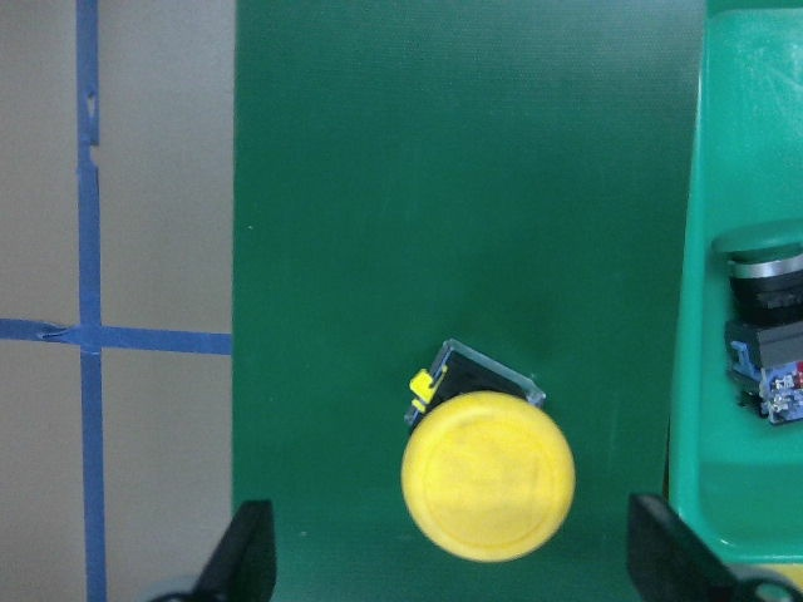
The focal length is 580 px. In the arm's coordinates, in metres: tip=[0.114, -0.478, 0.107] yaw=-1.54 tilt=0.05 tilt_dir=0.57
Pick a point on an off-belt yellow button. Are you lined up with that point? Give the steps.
Off-belt yellow button: pixel (486, 464)
Going straight down, the gripper lands at: (446, 511)
Offset right in the image ≈ 0.011 m
Offset up in the image ≈ 0.017 m
Image right, in the arm's axes = (cos(yaw), sin(yaw)) = (cos(-1.54), sin(-1.54)) = (0.031, -1.000)
Image up, in the arm's axes = (-sin(yaw), cos(yaw)) = (1.000, 0.031)
Move = offset right · image right + offset up · image up = 0.011 · (0.031, -1.000) + 0.017 · (1.000, 0.031) = (0.017, -0.010) m
Goal = tip + move = (0.114, -0.478) + (0.017, -0.010) = (0.131, -0.488) m
Length of the move = √(0.017² + (-0.010)²) = 0.01972 m
Lined up (within 0.02 m)? 0.01972 < 0.02, so yes
